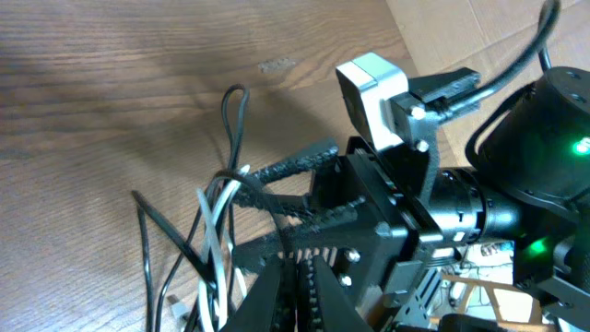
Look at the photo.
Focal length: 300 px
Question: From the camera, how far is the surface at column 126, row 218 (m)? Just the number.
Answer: 0.286

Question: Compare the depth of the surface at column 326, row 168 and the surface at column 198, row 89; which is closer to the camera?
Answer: surface at column 326, row 168

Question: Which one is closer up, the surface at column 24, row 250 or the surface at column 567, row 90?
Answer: surface at column 567, row 90

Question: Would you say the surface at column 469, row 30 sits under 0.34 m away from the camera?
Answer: No.

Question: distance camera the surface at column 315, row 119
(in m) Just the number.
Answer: 0.497

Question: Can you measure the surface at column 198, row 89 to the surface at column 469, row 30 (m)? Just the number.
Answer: 0.680

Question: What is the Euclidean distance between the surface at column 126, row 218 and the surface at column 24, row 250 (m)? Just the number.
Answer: 0.075

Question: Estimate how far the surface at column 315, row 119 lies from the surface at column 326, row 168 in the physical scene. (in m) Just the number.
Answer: 0.298

